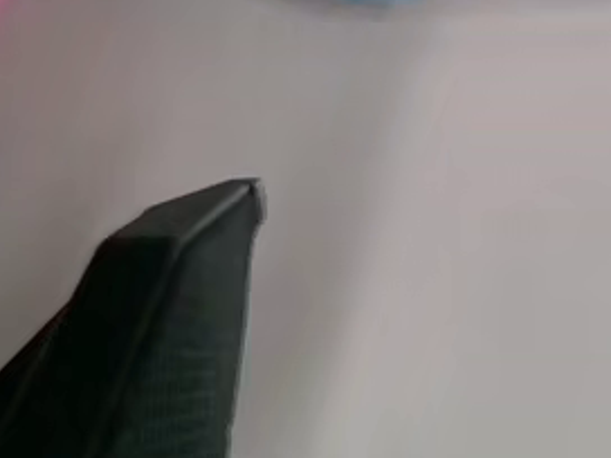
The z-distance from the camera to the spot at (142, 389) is 6.8 centimetres.
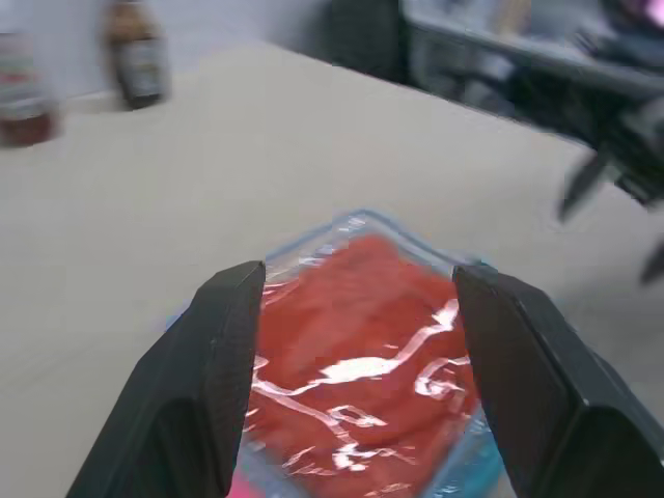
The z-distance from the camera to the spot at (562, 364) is 6.1 centimetres.
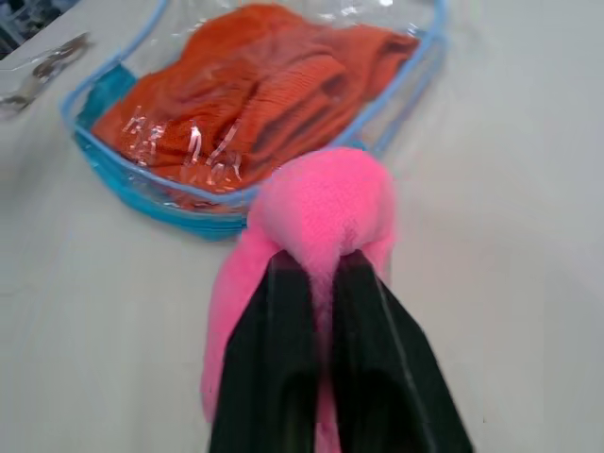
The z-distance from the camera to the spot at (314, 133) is 20.1 centimetres.
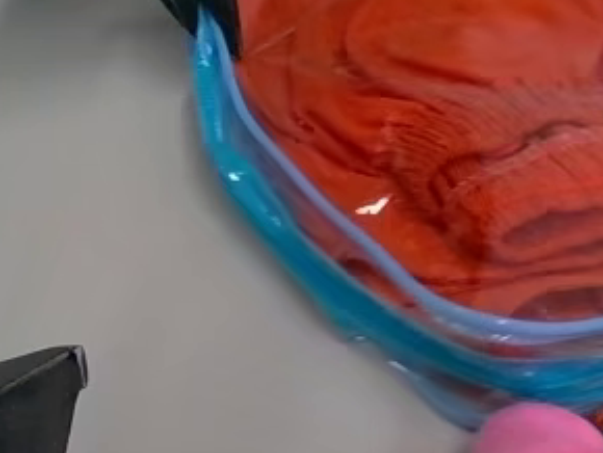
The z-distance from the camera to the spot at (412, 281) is 22.9 centimetres.
